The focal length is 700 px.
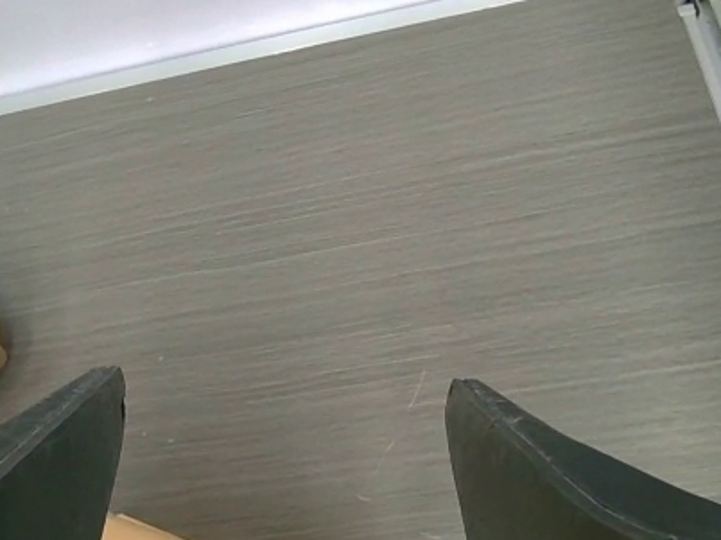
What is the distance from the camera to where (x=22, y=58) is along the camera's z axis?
2.097ft

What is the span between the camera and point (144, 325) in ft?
1.739

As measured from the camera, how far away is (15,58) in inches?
25.12

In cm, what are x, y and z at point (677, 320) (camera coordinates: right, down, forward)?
(20.6, 3.4, 47.7)

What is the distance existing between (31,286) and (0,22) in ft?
0.781

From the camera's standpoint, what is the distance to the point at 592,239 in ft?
1.669

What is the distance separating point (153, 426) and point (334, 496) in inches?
5.62

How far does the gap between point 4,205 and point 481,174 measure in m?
0.410

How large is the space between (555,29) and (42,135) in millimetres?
455

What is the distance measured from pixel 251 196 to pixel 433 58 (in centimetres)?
18.9

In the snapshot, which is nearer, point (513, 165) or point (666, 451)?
point (666, 451)

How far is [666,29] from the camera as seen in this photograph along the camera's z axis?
1.888 ft

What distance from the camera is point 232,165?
0.581 meters

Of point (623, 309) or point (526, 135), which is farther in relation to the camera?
point (526, 135)

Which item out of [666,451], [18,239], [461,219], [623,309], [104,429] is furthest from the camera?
[18,239]

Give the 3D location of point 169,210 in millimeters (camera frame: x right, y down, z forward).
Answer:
(-158, -49, 571)

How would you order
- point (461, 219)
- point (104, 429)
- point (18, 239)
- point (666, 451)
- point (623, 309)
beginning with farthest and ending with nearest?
point (18, 239) > point (461, 219) > point (623, 309) > point (666, 451) > point (104, 429)

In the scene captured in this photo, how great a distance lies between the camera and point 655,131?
53.9cm

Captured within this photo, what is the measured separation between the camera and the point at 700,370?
1.513ft

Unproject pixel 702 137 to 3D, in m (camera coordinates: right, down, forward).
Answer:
(0.244, -0.094, 0.531)

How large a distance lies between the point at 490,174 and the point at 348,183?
107 mm

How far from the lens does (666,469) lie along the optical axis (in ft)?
1.440

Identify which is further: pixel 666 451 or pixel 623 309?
pixel 623 309
